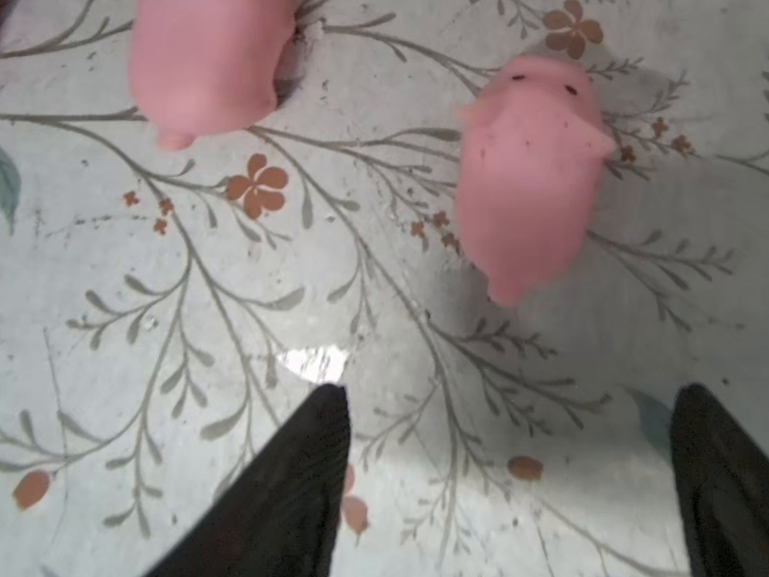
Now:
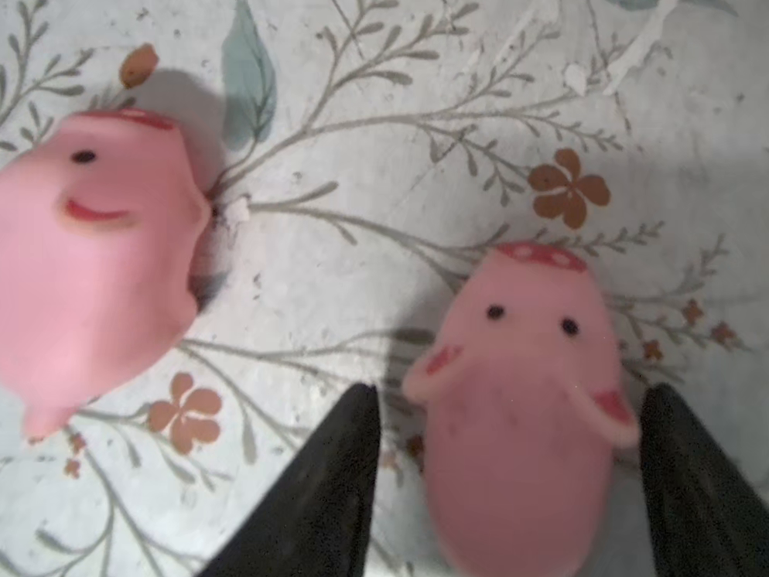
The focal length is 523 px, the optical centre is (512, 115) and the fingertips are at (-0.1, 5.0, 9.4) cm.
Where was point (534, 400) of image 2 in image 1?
[544, 127]
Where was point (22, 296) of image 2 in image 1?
[164, 44]
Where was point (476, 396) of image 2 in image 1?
[502, 125]
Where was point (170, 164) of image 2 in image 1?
out of view
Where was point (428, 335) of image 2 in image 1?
[456, 133]
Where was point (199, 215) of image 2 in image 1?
[289, 24]
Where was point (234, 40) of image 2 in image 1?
out of view
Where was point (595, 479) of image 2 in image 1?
[585, 191]
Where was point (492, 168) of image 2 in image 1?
[516, 10]
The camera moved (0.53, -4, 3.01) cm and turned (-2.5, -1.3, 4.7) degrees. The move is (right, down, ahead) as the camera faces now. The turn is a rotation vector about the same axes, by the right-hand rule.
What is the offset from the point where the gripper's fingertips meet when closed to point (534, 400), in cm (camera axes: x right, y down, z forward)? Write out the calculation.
Same point in image 1: (544, 127)
Lens distortion: small
Without the rotation = (544, 127) rotated by (2.5, 1.3, -4.7) degrees = (556, 101)
Parallax in y = 101 − 400 = -299 px
Pixels from centre = 101 − 115 = -14 px
Depth = (focal length × move down − pixels from centre × move ahead) ÷ parallax = (523 × (-4) − (-14) × 3.01) ÷ (-299) = (-2092 − (-42.14)) ÷ (-299) = -2049.86 ÷ (-299) = 6.9 cm
Right of the camera ≈ 0.3 cm
Down from the camera ≈ 3.5 cm
Offset = (right, down, depth) − fingertips = (0.3, 3.5, 6.9) − (-0.1, 5.0, 9.4) = (0.4, -1.5, -2.5) cm
Would the fingertips close on that exact spot? no
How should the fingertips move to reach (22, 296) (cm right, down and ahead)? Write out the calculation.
Same point in image 1: (164, 44)
Lens distortion: small
Without the rotation = (164, 44) rotated by (2.5, 1.3, -4.7) degrees = (173, 50)
Parallax in y = 50 − 296 = -246 px
Pixels from centre = 50 − 115 = -65 px
Depth = (focal length × move down − pixels from centre × move ahead) ÷ parallax = (523 × (-4) − (-65) × 3.01) ÷ (-246) = (-2092 − (-195.65)) ÷ (-246) = -1896.35 ÷ (-246) = 7.7 cm
Right of the camera ≈ -7.2 cm
Down from the camera ≈ 2.5 cm
Offset = (right, down, depth) − fingertips = (-7.2, 2.5, 7.7) − (-0.1, 5.0, 9.4) = (-7.1, -2.5, -1.7) cm
Would the fingertips close on that exact spot? no
